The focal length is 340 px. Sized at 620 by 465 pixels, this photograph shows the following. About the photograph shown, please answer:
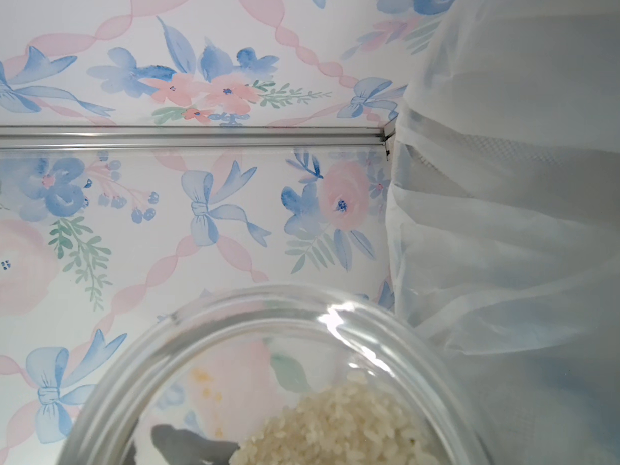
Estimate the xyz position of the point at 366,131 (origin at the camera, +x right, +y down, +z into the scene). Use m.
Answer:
(0.123, -0.207, 0.763)

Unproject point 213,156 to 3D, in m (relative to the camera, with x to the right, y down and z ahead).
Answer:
(-0.198, -0.143, 0.678)

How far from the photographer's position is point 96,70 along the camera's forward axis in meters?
0.45

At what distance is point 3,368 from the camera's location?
19.94 inches

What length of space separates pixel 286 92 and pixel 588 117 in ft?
1.48

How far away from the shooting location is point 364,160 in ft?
2.60

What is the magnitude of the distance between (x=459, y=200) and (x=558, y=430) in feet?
0.42

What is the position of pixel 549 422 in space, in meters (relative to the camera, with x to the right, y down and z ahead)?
(0.124, 0.092, 0.180)

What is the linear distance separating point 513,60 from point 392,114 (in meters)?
0.58

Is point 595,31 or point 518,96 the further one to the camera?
point 518,96

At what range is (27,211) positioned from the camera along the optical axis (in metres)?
0.55

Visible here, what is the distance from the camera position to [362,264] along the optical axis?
0.75m

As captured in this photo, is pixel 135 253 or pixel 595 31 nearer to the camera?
pixel 595 31

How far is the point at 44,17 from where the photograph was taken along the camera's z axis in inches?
14.09

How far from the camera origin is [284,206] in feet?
2.34

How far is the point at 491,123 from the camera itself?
19.5 cm

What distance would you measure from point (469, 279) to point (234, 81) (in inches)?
17.66

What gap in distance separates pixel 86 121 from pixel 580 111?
66.3 centimetres

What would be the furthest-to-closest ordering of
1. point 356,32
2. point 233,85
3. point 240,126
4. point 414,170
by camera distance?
point 240,126
point 233,85
point 356,32
point 414,170

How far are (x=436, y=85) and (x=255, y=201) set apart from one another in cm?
53.7

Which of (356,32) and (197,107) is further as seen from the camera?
(197,107)

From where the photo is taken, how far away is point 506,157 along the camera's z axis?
0.708 feet

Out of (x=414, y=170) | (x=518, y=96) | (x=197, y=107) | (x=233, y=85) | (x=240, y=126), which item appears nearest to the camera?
(x=518, y=96)
